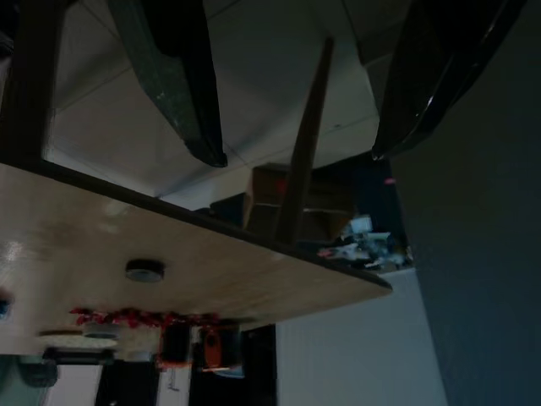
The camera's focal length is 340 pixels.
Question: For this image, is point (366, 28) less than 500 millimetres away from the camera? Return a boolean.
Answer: False

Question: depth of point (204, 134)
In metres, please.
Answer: 0.084 metres

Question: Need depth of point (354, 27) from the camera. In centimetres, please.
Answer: 89.7 centimetres

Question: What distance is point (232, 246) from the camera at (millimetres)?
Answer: 392 millimetres

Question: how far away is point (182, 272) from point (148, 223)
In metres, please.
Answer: 0.146 metres

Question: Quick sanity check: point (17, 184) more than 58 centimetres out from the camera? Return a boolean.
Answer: False

